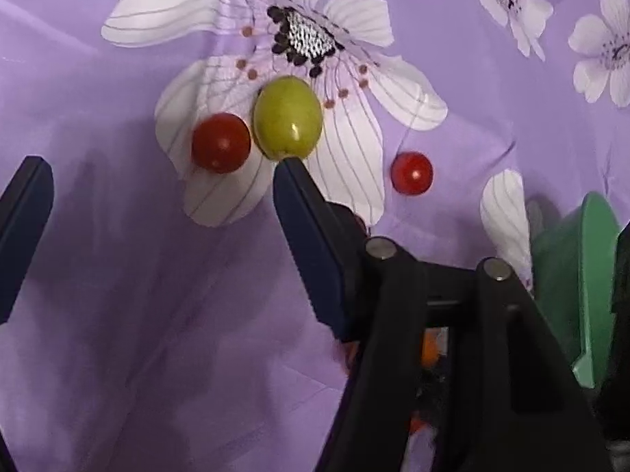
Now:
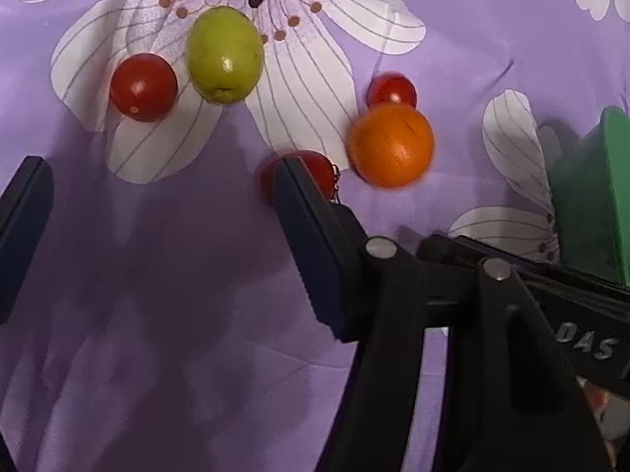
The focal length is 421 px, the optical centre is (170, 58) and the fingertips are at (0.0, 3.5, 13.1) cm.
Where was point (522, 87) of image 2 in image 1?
[519, 166]
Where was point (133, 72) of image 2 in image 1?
[219, 130]
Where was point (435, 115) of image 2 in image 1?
[445, 187]
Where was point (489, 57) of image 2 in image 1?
[496, 136]
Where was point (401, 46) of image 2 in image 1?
[426, 124]
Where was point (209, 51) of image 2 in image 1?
[280, 118]
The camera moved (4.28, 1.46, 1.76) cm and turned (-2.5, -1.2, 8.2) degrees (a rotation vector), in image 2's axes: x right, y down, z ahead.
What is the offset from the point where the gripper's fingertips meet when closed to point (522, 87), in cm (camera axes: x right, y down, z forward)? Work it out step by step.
In image 1: (519, 166)
Lens distortion: too large to triangulate
Depth ≈ 21.0 cm
Right of the camera ≈ 23.9 cm
Down from the camera ≈ 2.0 cm
Offset = (right, down, depth) - fingertips = (23.9, 2.0, 21.0) - (0.0, 3.5, 13.1) = (23.9, -1.5, 7.9) cm
Between the fingers? no
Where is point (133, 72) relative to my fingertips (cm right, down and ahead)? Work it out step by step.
In image 1: (219, 130)
Lens distortion: small
Without the rotation = (219, 130) rotated by (2.5, 1.2, -8.2) degrees = (236, 103)
Disparity in x = 236 - 133 = 103 px
Pixels from centre = 236 - 170 = 66 px
Depth = (focal length · move right - pixels from centre · move ahead) / disparity = (421 · 4.28 - 66 · 1.76) / 103 = (1801.88 - 116.16) / 103 = 1685.72 / 103 = 16.4 cm
Right of the camera = (x - centre x) · depth / focal length = (133 - 170) · 16.4 / 421 = -1.4 cm
Down from the camera = (y - centre y) · depth / focal length = (72 - 58) · 16.4 / 421 = 0.5 cm
Offset = (right, down, depth) - fingertips = (-1.4, 0.5, 16.4) - (0.0, 3.5, 13.1) = (-1.4, -3.0, 3.3) cm
Between the fingers? no
